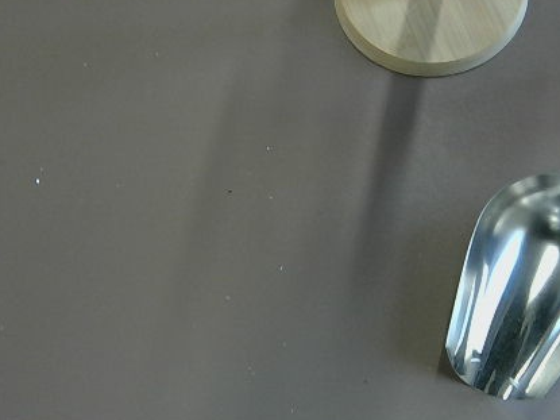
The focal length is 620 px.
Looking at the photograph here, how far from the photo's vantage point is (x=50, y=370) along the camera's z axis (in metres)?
0.44

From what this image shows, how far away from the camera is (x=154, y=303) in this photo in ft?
1.47

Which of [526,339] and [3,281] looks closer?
[526,339]

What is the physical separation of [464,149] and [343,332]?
0.16 metres

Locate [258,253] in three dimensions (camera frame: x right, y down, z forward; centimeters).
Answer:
(-1.5, 3.1, 44.8)

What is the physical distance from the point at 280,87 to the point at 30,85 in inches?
7.96

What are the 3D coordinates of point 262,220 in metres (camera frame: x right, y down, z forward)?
(-0.013, 0.008, 0.455)

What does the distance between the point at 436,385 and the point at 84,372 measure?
0.24 m

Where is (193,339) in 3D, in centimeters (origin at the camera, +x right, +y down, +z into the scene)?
(-6.0, 9.0, 43.4)

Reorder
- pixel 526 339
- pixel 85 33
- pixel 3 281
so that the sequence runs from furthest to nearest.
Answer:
pixel 85 33 → pixel 3 281 → pixel 526 339

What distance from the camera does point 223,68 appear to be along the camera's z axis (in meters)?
0.50

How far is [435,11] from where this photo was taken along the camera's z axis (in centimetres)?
47.8

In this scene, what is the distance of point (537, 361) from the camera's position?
0.38 m

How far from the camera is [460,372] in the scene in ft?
1.28

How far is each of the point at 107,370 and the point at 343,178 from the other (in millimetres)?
214

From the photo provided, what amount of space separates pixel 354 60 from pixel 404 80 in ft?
0.14

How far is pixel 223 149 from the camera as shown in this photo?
478 millimetres

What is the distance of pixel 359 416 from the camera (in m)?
0.40

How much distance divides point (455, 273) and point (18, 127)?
1.163ft

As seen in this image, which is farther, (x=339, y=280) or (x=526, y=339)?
(x=339, y=280)

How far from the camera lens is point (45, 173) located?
1.616 feet

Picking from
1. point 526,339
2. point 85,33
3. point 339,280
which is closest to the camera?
point 526,339
